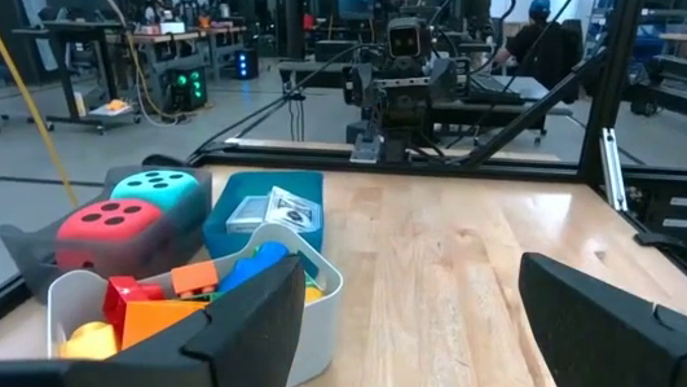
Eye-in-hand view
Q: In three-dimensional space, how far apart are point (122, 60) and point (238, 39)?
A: 45.0 inches.
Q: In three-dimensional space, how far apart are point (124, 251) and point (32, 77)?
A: 176.8 inches.
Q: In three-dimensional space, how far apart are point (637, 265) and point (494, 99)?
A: 26.7 inches.
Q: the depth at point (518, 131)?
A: 28.8 inches.
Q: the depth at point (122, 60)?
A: 144.3 inches.
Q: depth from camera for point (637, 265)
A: 19.5 inches.
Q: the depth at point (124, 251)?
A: 15.6 inches.
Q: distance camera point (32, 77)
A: 154.0 inches.
